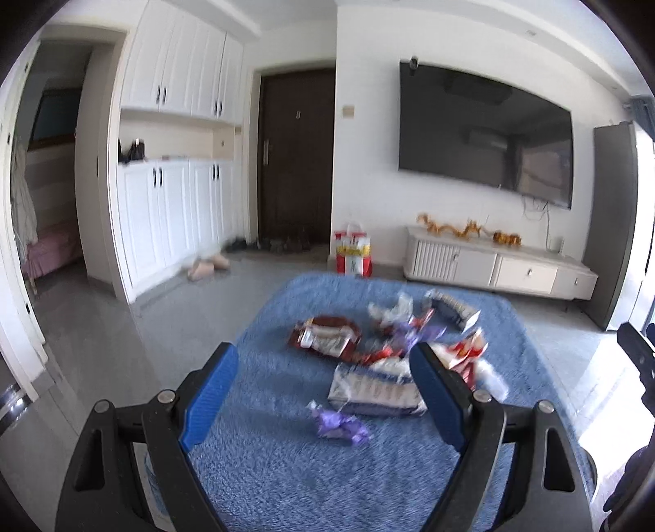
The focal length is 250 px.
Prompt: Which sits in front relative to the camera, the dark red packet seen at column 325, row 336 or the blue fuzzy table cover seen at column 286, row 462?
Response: blue fuzzy table cover

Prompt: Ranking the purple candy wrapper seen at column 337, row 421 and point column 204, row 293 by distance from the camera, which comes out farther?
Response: point column 204, row 293

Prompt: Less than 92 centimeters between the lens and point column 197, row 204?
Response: No.

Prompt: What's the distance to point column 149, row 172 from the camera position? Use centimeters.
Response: 134.3

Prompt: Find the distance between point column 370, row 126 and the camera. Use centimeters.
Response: 158.4

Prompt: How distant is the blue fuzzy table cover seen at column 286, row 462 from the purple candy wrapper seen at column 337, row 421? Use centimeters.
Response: 7.5

